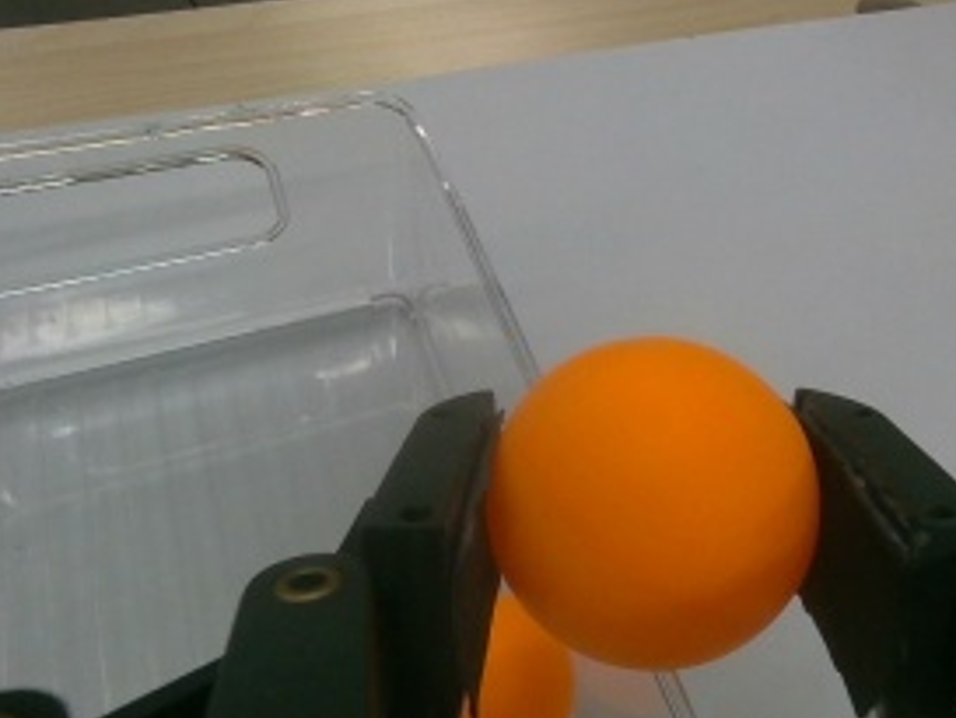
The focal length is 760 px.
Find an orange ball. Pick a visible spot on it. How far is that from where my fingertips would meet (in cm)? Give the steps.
Where the fingertips would meet: pixel (636, 457), depth ≈ 11.4 cm
Orange ball: pixel (656, 474), depth ≈ 6.8 cm
Ahead = object depth - fingertip depth = 6.8 - 11.4 = -4.6 cm
Right of the fingertips ≈ -0.2 cm
Down from the fingertips ≈ -0.1 cm
Distance = sqrt(ahead^2 + right^2 + down^2) = sqrt((-4.6)^2 + (-0.2)^2 + (-0.1)^2) = 4.6 cm
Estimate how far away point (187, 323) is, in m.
0.24
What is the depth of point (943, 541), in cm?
6.7
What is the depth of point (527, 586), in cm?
8.2
